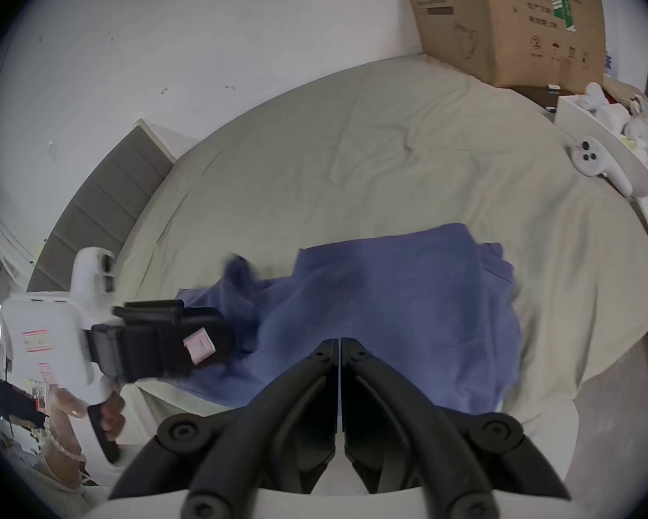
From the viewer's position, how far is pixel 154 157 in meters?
0.94

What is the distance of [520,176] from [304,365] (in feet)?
1.07

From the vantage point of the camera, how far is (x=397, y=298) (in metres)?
0.18

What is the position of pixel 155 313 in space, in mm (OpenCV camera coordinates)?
(-136, 44, 143)

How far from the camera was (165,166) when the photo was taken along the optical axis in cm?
102.3

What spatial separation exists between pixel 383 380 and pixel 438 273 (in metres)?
0.13

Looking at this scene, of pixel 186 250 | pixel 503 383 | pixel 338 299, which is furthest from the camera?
pixel 186 250

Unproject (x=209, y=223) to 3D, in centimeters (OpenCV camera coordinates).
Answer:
(-23.8, -7.2, 41.7)

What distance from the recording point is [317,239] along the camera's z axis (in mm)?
275

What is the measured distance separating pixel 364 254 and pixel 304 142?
1.118 ft

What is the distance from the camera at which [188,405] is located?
0.740ft

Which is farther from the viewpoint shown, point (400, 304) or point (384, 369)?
point (400, 304)

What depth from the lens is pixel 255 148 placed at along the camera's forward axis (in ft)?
1.74

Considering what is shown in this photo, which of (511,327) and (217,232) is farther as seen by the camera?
(217,232)

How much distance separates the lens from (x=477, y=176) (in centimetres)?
22.7

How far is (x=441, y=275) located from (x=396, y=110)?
0.39 meters

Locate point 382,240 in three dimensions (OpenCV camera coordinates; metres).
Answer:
(0.061, -0.020, 0.223)

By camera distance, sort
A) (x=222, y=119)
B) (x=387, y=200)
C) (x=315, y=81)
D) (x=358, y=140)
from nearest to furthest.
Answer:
(x=387, y=200), (x=358, y=140), (x=315, y=81), (x=222, y=119)

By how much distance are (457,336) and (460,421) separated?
113 mm

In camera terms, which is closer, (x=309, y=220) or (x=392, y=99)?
(x=309, y=220)

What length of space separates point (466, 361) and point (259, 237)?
300 mm

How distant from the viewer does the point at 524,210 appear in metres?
0.18

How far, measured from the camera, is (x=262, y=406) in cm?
5.5
